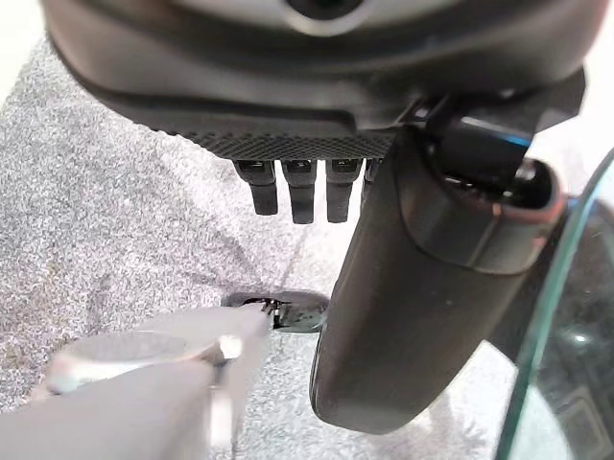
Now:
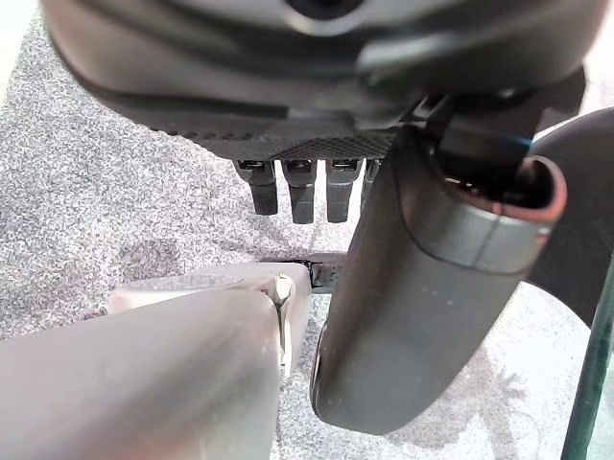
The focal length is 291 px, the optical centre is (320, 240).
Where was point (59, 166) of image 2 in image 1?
[41, 190]
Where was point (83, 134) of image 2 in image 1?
[69, 162]
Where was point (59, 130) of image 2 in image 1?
[46, 156]
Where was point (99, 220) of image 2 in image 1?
[73, 246]
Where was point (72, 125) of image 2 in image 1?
[59, 152]
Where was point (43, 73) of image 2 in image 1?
[37, 101]
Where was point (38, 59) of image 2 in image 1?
[34, 88]
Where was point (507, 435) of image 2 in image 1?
out of view
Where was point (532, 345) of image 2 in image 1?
[495, 394]
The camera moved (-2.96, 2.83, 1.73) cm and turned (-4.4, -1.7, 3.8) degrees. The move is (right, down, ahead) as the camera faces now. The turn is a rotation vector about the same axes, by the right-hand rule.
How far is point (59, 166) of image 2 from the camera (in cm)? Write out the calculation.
In image 1: (41, 190)
Lens distortion: small
Corrected for the turn = (41, 190) rotated by (4.4, 1.7, -3.8) degrees = (50, 187)
Disparity in y = 187 - 166 = 21 px
Pixels from centre = 187 - 240 = -53 px
Depth = (focal length * move down - pixels from centre * move ahead) / disparity = (291 * 2.83 - (-53) * 1.73) / 21 = (823.53 - (-91.69)) / 21 = 915.22 / 21 = 43.6 cm
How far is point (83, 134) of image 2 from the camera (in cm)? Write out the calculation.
In image 1: (69, 162)
Lens distortion: small
Corrected for the turn = (69, 162) rotated by (4.4, 1.7, -3.8) degrees = (73, 156)
Disparity in y = 156 - 134 = 22 px
Pixels from centre = 156 - 240 = -84 px
Depth = (focal length * move down - pixels from centre * move ahead) / disparity = (291 * 2.83 - (-84) * 1.73) / 22 = (823.53 - (-145.32)) / 22 = 968.85 / 22 = 44.0 cm
